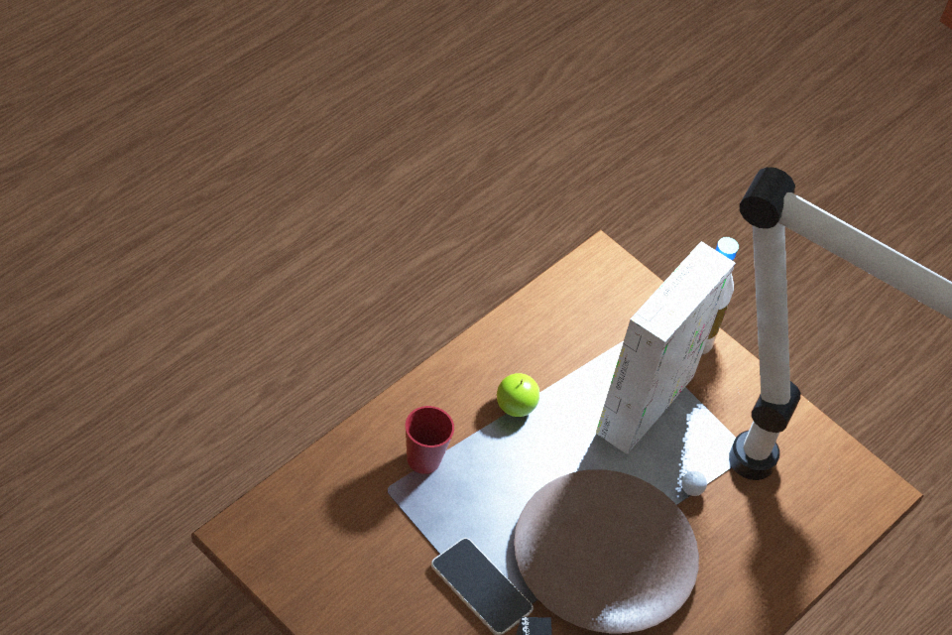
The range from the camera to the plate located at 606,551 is 265 cm.
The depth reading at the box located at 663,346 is 254 cm.
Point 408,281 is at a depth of 367 cm.
